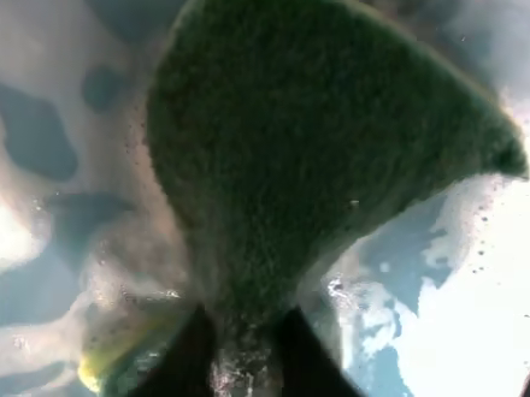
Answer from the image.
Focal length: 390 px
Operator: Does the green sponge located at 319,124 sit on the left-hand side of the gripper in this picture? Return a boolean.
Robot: false
